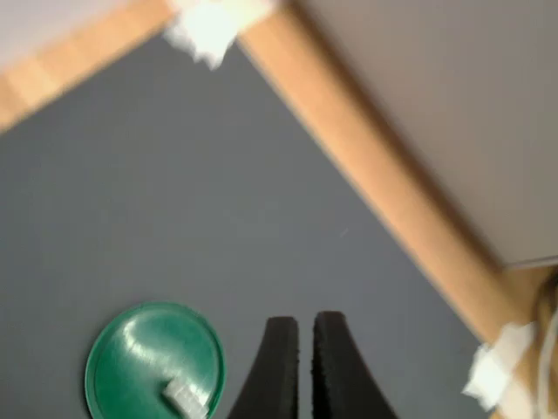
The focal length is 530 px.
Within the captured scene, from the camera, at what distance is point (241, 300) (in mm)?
356

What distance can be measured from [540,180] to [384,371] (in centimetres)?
17.0

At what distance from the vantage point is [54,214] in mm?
325

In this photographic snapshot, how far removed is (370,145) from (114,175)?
197mm

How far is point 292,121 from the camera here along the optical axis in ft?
1.304

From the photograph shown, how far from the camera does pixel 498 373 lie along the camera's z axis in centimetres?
42.0

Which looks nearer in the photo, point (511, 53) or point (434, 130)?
point (511, 53)

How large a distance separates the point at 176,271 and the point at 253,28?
0.191 meters

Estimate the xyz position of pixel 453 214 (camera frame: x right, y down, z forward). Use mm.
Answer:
(143, 4, 436)

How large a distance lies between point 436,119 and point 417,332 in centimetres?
15.9

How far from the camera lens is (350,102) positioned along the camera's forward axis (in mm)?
421

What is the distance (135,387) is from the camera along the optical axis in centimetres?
31.9

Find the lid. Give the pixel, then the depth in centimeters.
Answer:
(140, 350), 32.4 centimeters

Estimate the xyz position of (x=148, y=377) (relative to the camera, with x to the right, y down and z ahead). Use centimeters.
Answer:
(-7.9, 10.2, 32.3)

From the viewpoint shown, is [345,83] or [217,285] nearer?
[217,285]

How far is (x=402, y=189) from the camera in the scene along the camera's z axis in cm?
42.3

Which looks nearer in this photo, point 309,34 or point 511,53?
point 511,53

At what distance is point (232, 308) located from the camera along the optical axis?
35.3 centimetres
